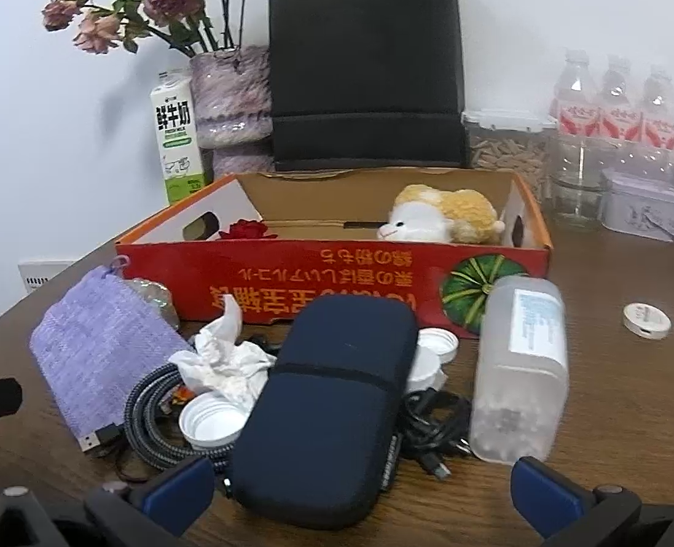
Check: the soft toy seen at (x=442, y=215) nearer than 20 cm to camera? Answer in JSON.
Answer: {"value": false}
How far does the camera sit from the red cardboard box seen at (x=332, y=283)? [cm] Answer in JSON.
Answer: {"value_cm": 31.1}
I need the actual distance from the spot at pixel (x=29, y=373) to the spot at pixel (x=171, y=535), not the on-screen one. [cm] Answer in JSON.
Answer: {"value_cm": 35.1}
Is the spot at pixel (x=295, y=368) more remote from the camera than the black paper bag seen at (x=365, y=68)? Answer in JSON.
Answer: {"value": false}
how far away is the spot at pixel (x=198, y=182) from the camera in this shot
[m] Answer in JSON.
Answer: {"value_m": 0.728}
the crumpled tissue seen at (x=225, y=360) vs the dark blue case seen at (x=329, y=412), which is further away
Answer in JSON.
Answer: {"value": "crumpled tissue"}
